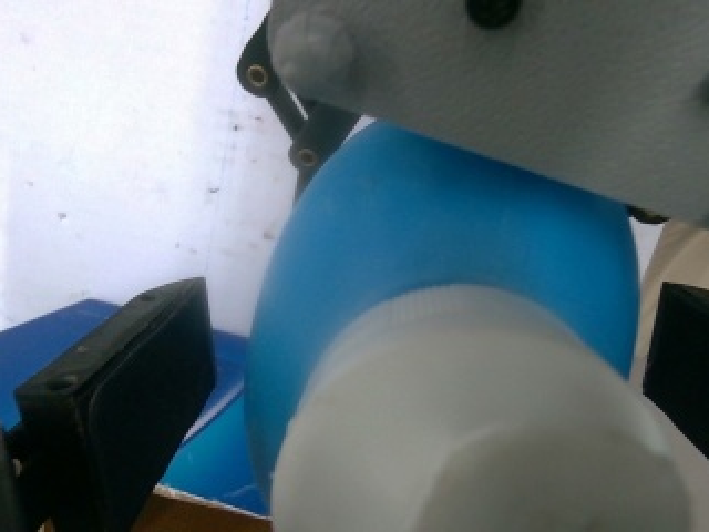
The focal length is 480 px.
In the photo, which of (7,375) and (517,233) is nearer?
(517,233)

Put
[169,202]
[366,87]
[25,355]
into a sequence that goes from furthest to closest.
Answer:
[169,202], [25,355], [366,87]

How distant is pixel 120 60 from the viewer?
33.3cm

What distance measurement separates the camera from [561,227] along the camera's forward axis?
7.2 cm

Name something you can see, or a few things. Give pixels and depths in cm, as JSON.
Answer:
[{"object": "white cap", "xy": [475, 424], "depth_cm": 4.4}]

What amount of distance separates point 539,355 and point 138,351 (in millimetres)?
61

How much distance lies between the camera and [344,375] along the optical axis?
5.3cm

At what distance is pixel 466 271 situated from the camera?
6.8 cm

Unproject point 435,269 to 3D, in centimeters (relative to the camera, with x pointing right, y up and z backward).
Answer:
(1.2, 0.0, -6.8)

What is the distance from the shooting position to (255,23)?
31.7 cm

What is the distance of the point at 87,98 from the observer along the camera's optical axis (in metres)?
0.341

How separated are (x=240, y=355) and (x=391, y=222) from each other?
28.4cm

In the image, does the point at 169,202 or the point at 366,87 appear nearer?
the point at 366,87

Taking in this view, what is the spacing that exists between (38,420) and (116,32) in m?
0.339

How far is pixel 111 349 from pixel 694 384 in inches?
3.98

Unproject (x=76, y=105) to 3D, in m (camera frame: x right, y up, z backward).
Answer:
(-0.194, 0.113, -0.343)

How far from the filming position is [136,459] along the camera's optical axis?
0.078 m

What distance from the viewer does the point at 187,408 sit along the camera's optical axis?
0.094m
